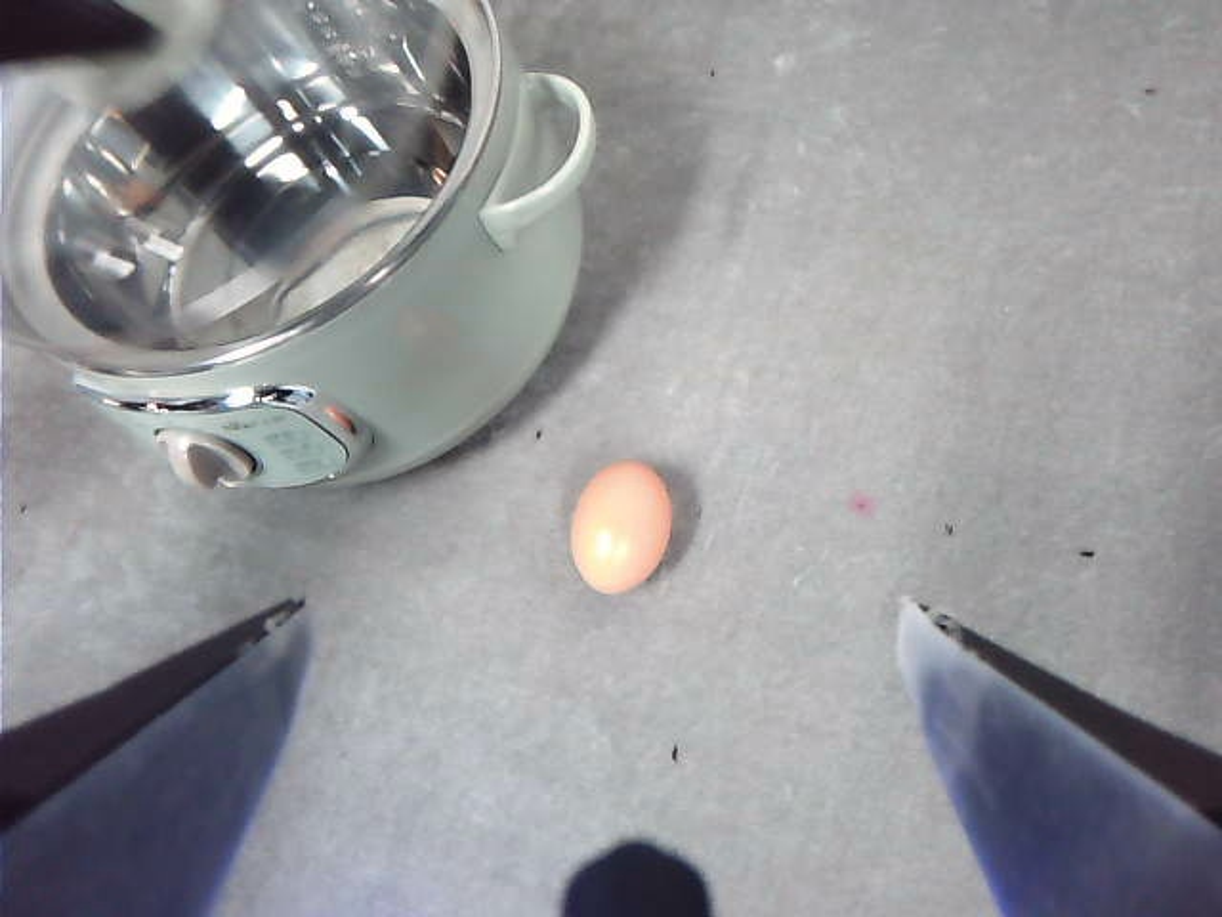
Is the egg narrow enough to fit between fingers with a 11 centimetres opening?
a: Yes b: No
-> a
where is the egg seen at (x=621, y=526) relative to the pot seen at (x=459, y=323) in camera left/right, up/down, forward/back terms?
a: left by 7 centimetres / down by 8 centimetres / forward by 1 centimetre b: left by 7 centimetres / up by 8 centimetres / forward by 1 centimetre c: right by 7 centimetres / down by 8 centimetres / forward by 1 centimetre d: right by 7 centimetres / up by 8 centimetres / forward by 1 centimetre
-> c
